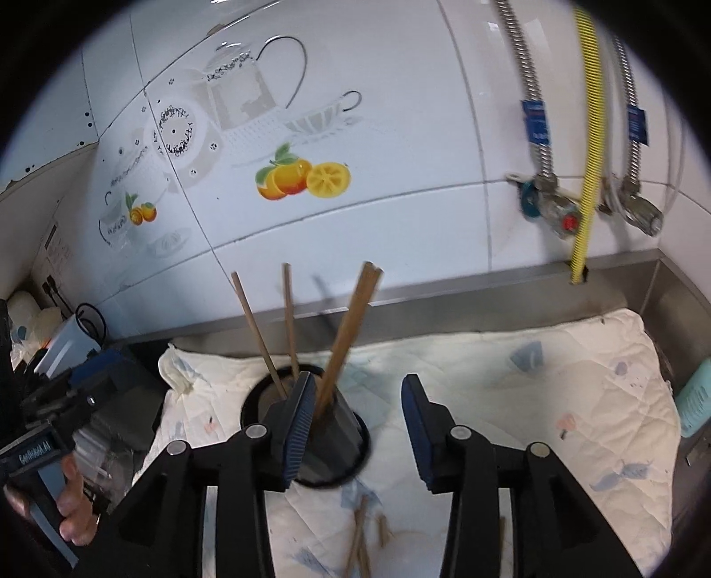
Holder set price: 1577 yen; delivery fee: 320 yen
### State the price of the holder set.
1577 yen

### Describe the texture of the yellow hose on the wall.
Ridged, corrugated

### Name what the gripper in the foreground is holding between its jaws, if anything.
Nothing; the jaws are open.

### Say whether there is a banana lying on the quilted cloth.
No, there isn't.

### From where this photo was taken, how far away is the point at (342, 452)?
23.6cm.

